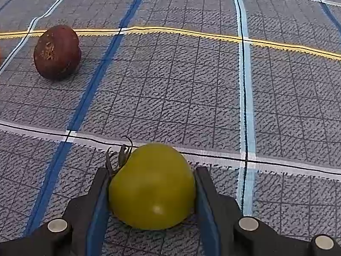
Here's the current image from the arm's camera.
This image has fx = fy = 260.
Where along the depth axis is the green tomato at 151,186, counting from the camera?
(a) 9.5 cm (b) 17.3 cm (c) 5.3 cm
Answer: (a) 9.5 cm
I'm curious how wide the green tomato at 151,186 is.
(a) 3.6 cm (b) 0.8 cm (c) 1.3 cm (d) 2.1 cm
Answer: (a) 3.6 cm
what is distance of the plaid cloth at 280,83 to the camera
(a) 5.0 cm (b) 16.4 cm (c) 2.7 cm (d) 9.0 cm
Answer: (b) 16.4 cm
